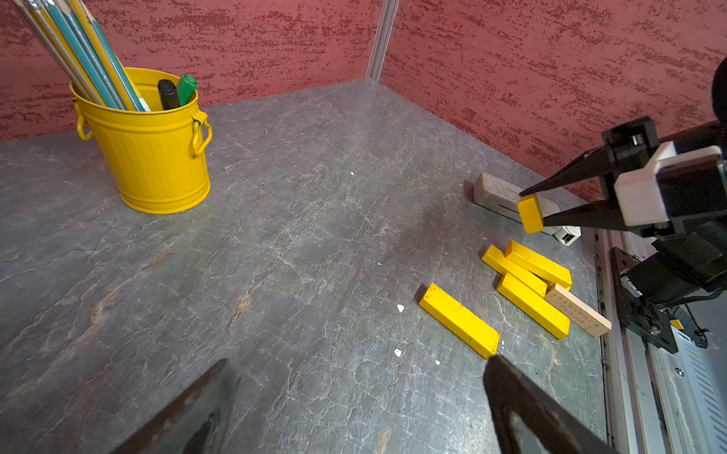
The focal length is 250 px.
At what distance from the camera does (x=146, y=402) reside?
18.9cm

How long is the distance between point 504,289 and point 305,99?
1.792 feet

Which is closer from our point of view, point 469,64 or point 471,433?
point 471,433

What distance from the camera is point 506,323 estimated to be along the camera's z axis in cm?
32.7

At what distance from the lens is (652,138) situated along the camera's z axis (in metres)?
0.22

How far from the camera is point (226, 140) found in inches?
16.55

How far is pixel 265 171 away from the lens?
39.7 centimetres

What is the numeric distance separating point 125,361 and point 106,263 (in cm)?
9.9

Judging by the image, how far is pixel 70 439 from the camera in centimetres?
16.7

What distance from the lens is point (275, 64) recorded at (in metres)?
0.55

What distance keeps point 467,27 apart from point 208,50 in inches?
24.67

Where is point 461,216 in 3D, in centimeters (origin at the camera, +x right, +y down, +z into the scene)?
(18.1, -1.4, 45.9)

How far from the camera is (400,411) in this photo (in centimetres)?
22.9

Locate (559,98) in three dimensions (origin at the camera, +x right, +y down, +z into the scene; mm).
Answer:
(486, -289, 622)

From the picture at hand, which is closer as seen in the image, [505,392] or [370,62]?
[505,392]

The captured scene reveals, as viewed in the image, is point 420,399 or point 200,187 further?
point 200,187

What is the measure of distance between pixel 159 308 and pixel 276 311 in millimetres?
102
